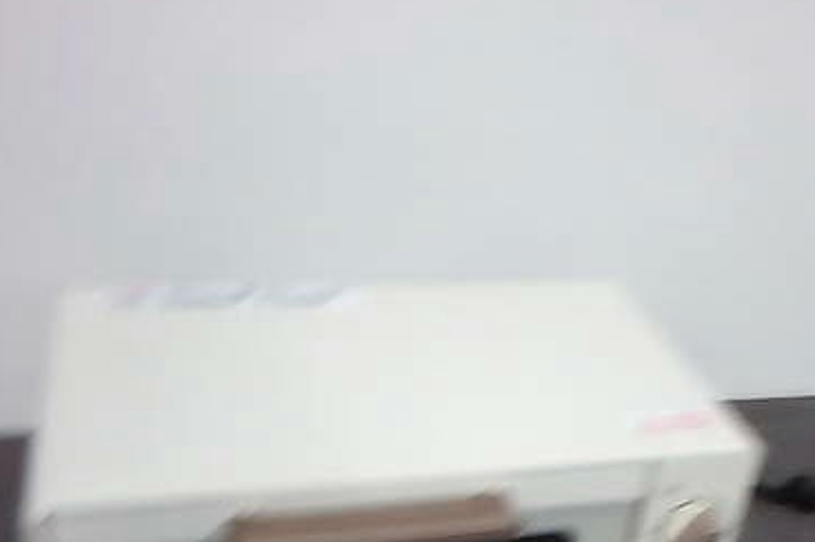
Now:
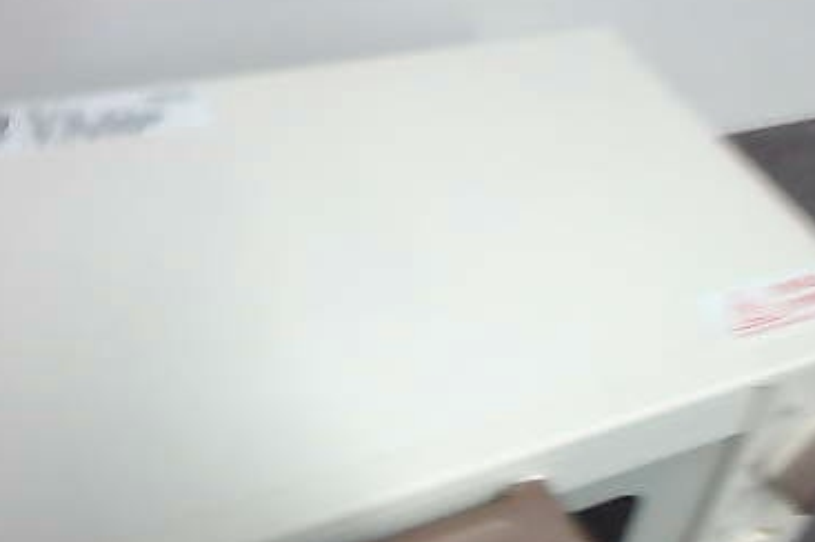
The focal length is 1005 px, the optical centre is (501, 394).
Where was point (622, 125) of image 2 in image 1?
[601, 333]
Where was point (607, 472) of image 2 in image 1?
[548, 504]
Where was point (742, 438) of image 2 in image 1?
[642, 505]
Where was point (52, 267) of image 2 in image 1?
[255, 360]
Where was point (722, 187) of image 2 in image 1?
[654, 370]
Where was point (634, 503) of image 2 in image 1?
[571, 538]
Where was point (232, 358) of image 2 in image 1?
[340, 409]
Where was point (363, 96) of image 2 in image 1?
[445, 303]
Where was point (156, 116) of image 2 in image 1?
[332, 295]
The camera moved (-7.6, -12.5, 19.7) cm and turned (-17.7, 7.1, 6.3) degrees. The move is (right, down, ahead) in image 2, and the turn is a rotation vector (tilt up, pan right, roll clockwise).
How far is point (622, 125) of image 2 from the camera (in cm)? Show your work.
Same point in image 1: (601, 333)
Lens distortion: small
Without the rotation = (601, 333) rotated by (17.7, -7.1, -6.3) degrees = (452, 1)
Disparity in x = 452 - 622 = -170 px
Pixels from centre = 452 - 501 = -49 px
Depth = (focal length × move right - pixels from centre × move ahead) / disparity = (1005 × (-7.6) - (-49) × 19.7) / (-170) = (-7638 - (-965.3)) / (-170) = -6672.7 / (-170) = 39.3 cm
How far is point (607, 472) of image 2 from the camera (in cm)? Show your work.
Same point in image 1: (548, 504)
Lens distortion: small
Without the rotation = (548, 504) rotated by (17.7, -7.1, -6.3) degrees = (417, 192)
Disparity in y = 192 - 472 = -280 px
Pixels from centre = 192 - 394 = -202 px
Depth = (focal length × move down - pixels from centre × move ahead) / disparity = (1005 × (-12.5) - (-202) × 19.7) / (-280) = (-12562.5 - (-3979.4)) / (-280) = -8583.1 / (-280) = 30.7 cm
